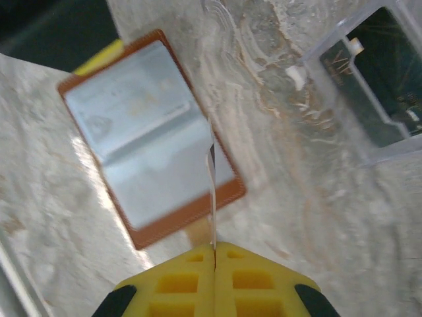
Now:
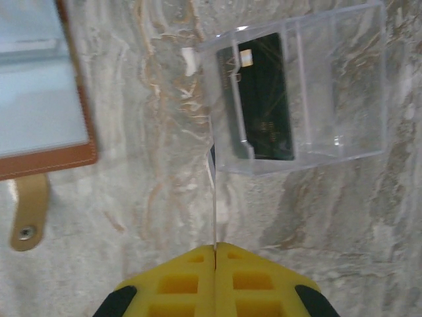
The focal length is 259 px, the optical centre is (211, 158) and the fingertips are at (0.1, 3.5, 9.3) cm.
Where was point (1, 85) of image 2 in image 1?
[160, 151]
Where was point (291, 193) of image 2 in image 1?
out of view
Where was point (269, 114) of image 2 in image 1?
[403, 86]
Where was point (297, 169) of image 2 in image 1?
out of view
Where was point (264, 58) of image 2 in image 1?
[375, 37]
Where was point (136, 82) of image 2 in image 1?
[257, 113]
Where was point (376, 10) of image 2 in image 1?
out of view
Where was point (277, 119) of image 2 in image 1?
[416, 87]
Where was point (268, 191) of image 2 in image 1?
out of view
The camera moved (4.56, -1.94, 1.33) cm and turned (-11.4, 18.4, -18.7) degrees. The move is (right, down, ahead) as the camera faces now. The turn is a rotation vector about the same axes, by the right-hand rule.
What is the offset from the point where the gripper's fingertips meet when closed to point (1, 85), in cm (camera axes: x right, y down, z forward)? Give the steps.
Same point in image 1: (160, 151)
Lens distortion: small
Without the rotation = (160, 151) rotated by (11.4, -18.4, 18.7) degrees = (77, 61)
Parallax in x = 77 - 1 = 76 px
Pixels from centre = 77 - 211 = -134 px
Depth = (focal length * move right - pixels from centre * move ahead) / parallax = (259 * 4.56 - (-134) * 1.33) / 76 = (1181.04 - (-178.22)) / 76 = 1359.26 / 76 = 17.9 cm
Right of the camera ~ -14.8 cm
Down from the camera ~ -5.2 cm
Offset = (right, down, depth) - fingertips = (-14.8, -5.2, 17.9) - (0.1, 3.5, 9.3) = (-14.9, -8.7, 8.6) cm
Would the fingertips close on that exact spot? no
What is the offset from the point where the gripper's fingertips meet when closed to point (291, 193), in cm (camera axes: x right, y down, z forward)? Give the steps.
Same point in image 1: out of view, so can't triangulate
Depth ~ 25.3 cm
Right of the camera = (x - centre x) * depth / focal length = (291 - 211) * 25.3 / 259 = 7.8 cm
Down from the camera = (y - centre y) * depth / focal length = (193 - 158) * 25.3 / 259 = 3.4 cm
Offset = (right, down, depth) - fingertips = (7.8, 3.4, 25.3) - (0.1, 3.5, 9.3) = (7.7, -0.1, 16.0) cm
Would the fingertips close on that exact spot? no
